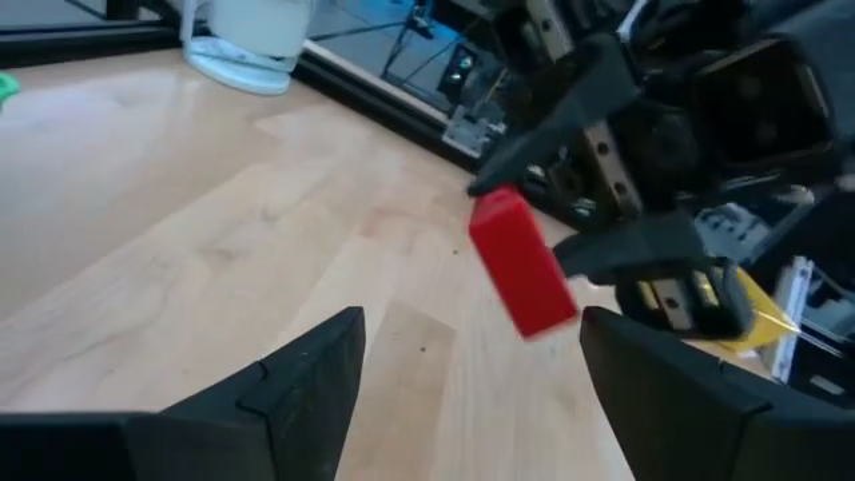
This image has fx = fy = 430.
To land the fingertips on the red block near x=517, y=258, translate the gripper 11 millimeters right, 17 millimeters up and 1 millimeter forward.
